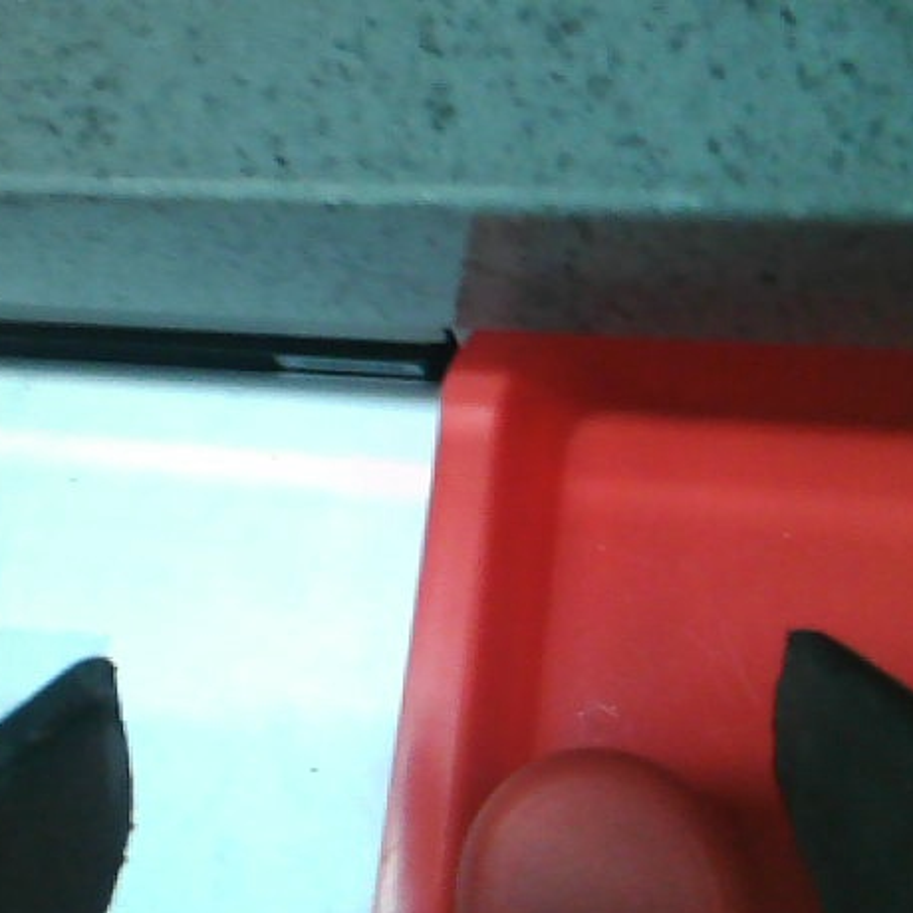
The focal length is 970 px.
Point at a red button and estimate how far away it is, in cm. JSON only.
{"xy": [606, 858], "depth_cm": 13.0}
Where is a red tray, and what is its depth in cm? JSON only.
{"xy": [745, 497], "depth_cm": 21.9}
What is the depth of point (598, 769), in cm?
13.4
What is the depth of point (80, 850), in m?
0.10
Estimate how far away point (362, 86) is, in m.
0.15
